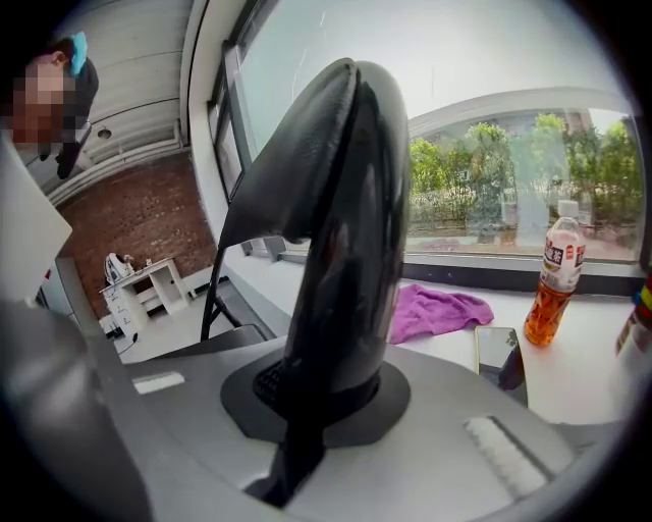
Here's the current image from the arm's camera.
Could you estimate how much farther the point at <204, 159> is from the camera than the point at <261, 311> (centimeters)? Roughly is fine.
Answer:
55 centimeters
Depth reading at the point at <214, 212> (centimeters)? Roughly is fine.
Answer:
150 centimeters
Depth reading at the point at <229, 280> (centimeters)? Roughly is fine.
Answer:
242 centimeters
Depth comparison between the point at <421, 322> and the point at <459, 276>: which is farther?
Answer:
the point at <459, 276>
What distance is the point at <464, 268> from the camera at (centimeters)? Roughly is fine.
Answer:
29 centimeters
